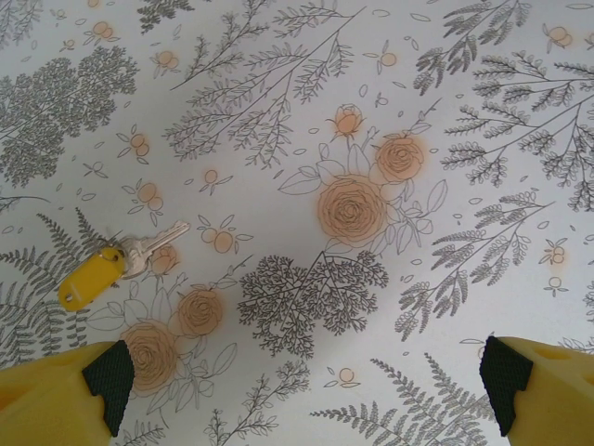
Not the length, the width: how wide is the yellow key near column 104, row 267 in centimetres? Answer in a sentence.
Answer: The true width of the yellow key near column 104, row 267 is 2.2 centimeters.
The yellow key near column 104, row 267 — real length in centimetres? Answer in a sentence.
Answer: Measured end to end, the yellow key near column 104, row 267 is approximately 5.0 centimeters.
Need depth of the yellow key near column 104, row 267 from the camera. (in centimetres) Answer in a sentence.
Answer: The camera sees the yellow key near column 104, row 267 at a depth of 21.8 centimeters.
